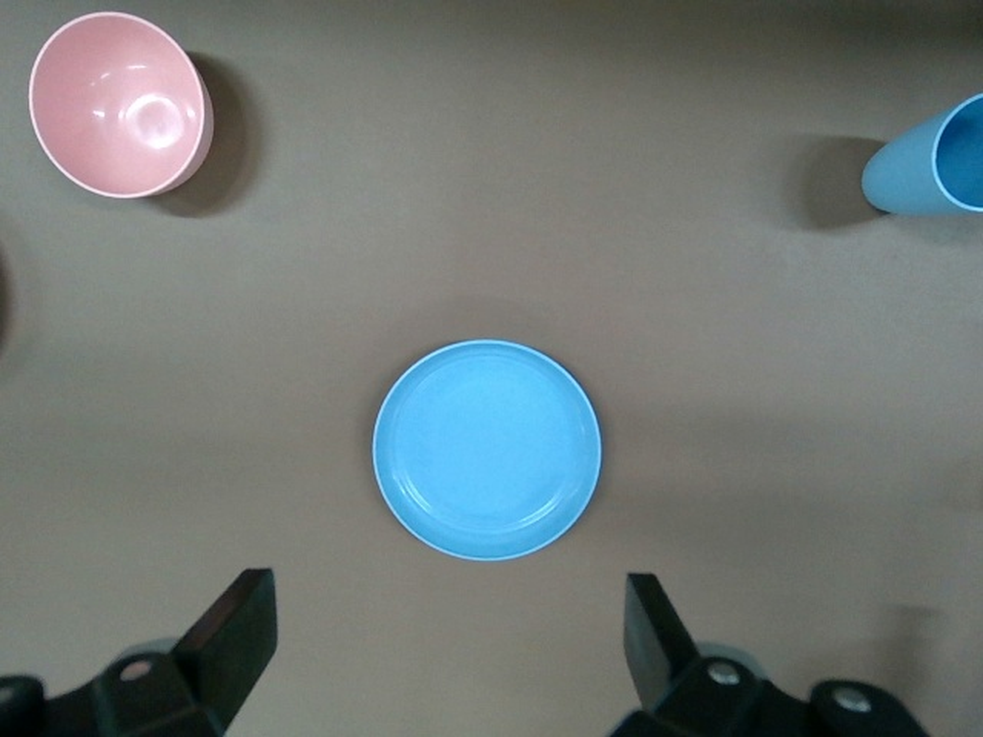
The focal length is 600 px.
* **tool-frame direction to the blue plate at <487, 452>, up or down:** down
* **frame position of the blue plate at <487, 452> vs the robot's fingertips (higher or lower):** higher
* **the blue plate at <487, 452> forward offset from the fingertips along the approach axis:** 14.4 inches
